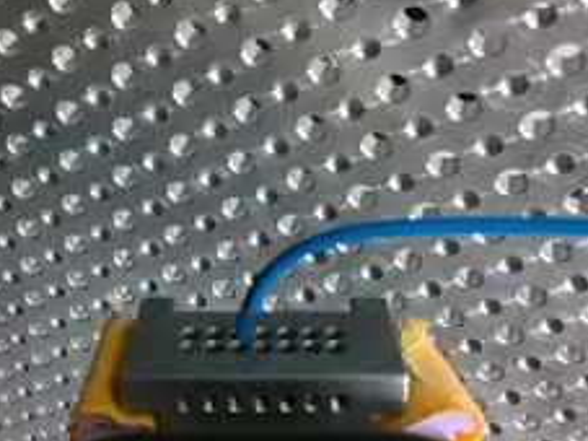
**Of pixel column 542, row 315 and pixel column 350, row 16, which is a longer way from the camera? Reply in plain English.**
pixel column 542, row 315

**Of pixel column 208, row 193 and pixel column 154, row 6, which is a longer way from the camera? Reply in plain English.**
pixel column 208, row 193

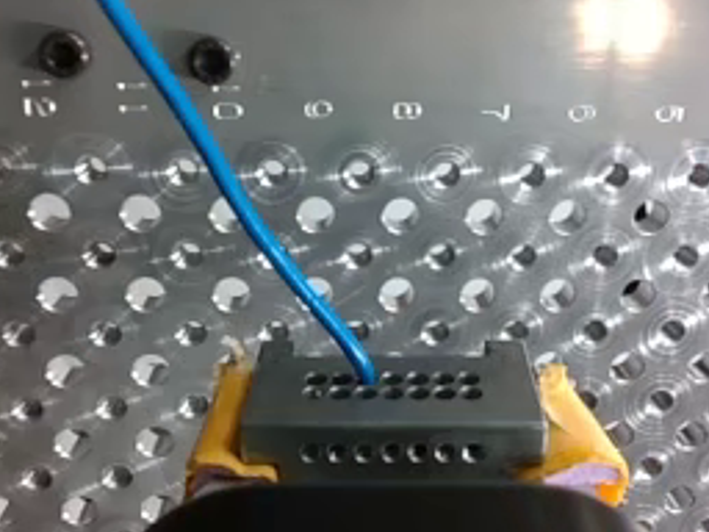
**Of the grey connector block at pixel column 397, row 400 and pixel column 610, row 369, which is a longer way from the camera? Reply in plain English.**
pixel column 610, row 369

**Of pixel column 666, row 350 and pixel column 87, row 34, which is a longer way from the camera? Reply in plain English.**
pixel column 666, row 350

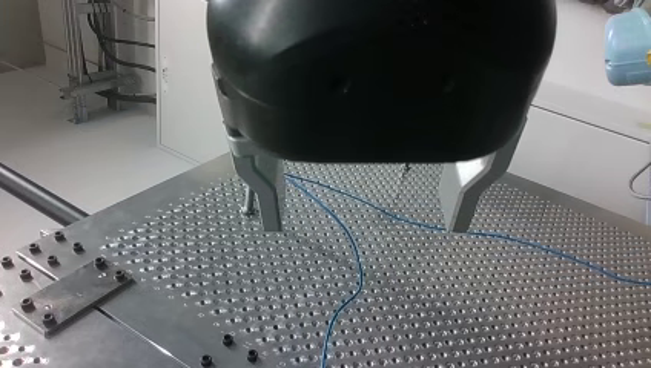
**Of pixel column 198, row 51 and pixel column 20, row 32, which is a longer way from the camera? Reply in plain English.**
pixel column 20, row 32

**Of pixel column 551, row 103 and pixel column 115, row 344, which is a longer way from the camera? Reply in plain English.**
pixel column 551, row 103

